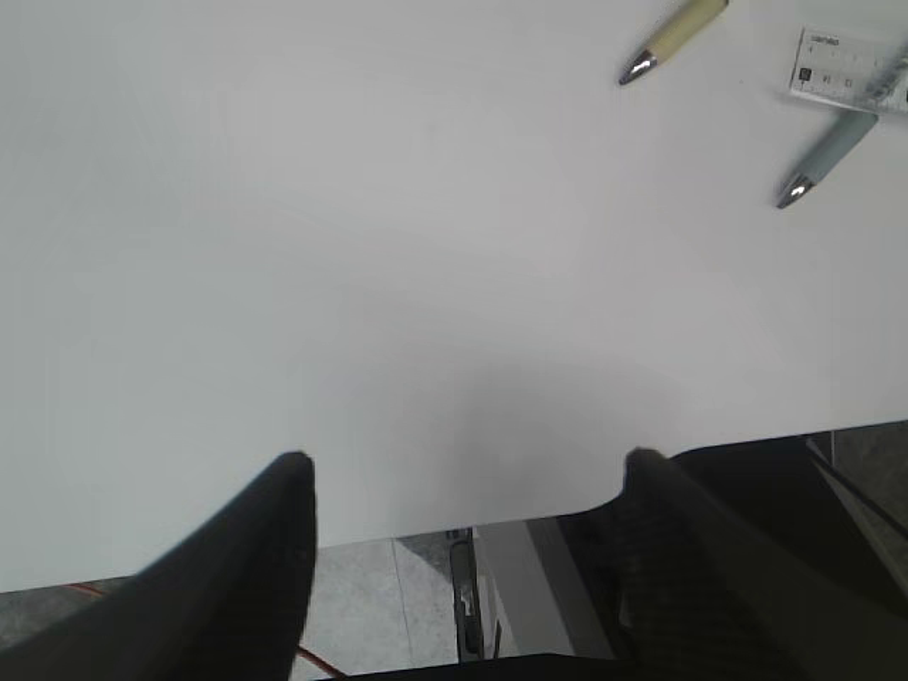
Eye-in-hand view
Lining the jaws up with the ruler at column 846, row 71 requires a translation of 17.2 cm right and 6.3 cm up.
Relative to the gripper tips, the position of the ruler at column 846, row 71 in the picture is higher.
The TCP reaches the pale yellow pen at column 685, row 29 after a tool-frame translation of 9.6 cm right, 8.1 cm up and 22.8 cm forward.
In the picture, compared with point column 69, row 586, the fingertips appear higher.
